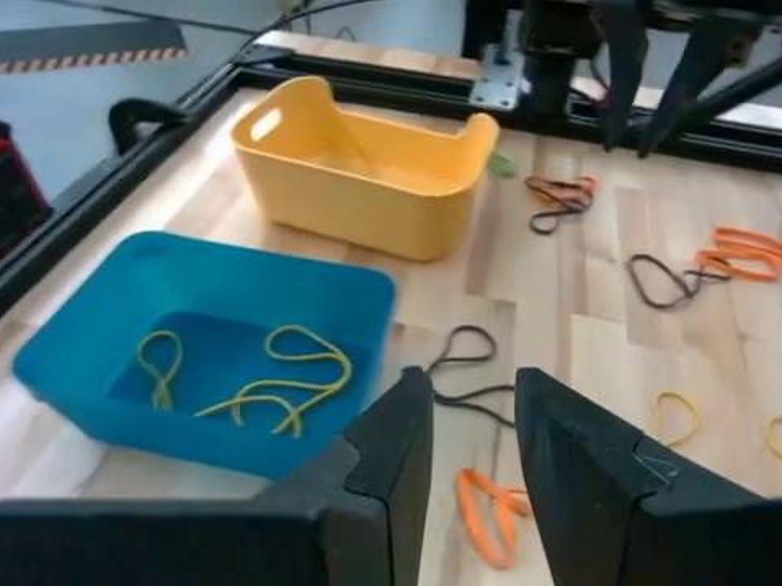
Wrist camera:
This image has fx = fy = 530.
In this shot, the vertical image direction of the yellow basket at (315,146) with respect to the blue basket at (217,293) is up.
The direction the blue basket at (217,293) must move sideways to be horizontally centred in the image is right.
